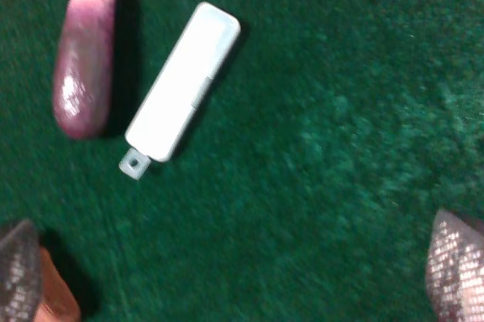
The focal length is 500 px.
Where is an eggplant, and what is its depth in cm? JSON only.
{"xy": [83, 62], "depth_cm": 38.1}
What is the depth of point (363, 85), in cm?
39.1
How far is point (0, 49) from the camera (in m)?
0.436
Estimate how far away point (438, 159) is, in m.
0.379
